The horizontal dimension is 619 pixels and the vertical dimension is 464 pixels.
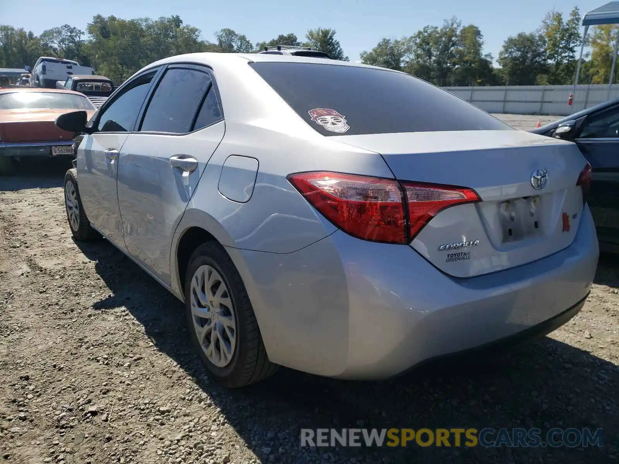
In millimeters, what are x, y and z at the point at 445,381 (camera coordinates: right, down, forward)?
(703, 771, 2459)

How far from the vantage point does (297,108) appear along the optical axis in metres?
2.11

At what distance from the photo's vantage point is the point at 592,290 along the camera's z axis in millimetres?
3635

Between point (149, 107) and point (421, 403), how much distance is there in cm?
245

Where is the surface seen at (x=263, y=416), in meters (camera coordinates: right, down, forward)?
(-0.21, 0.86, 2.21)

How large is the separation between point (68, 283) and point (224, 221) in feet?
7.69

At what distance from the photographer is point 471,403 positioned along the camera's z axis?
229 centimetres

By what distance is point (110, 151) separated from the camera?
11.0 feet

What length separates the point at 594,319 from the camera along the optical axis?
3.17m

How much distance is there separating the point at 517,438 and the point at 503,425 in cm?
9

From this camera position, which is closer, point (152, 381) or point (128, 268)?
point (152, 381)

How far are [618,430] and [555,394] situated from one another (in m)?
0.30

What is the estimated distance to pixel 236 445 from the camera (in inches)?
80.0

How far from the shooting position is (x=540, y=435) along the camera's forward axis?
2072 millimetres

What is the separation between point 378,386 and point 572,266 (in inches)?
42.3

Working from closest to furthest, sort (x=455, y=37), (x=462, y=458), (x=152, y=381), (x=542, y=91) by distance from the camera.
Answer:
(x=462, y=458), (x=152, y=381), (x=542, y=91), (x=455, y=37)

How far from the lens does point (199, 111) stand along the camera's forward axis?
2590 millimetres

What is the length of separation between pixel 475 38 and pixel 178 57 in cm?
7917

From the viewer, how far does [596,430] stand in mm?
2105

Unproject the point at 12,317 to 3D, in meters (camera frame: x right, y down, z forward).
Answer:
(-2.00, 0.58, 3.20)

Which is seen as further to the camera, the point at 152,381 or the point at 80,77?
the point at 80,77

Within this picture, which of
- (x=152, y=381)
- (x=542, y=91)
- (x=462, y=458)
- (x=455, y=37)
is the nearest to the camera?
(x=462, y=458)

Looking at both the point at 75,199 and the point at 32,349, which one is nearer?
the point at 32,349
